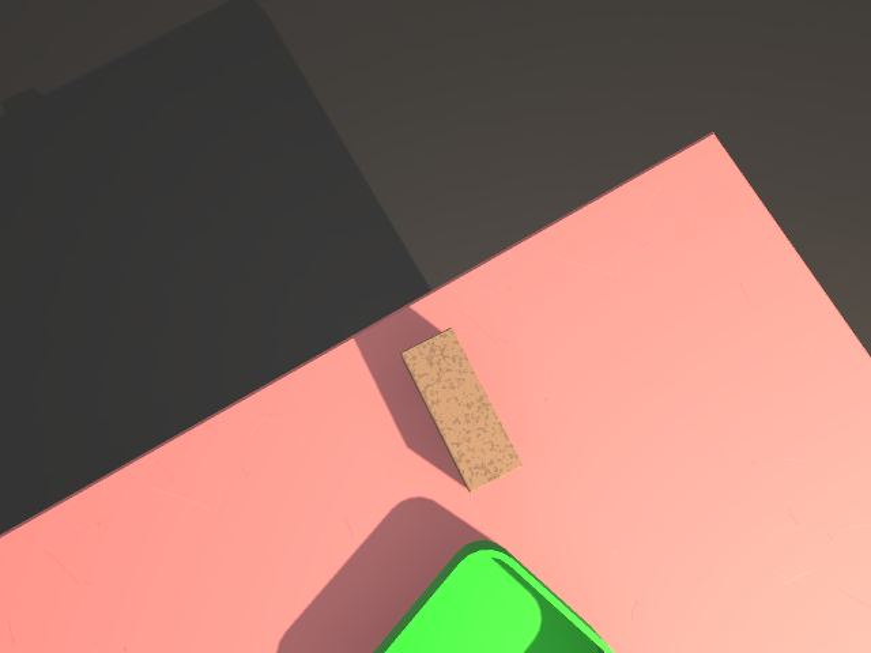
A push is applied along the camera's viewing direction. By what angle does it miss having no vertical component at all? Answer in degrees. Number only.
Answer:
80
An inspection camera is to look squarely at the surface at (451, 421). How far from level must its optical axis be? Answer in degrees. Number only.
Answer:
90
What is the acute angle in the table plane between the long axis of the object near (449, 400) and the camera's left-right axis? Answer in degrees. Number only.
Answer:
63
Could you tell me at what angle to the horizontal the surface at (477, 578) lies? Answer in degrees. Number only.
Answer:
0
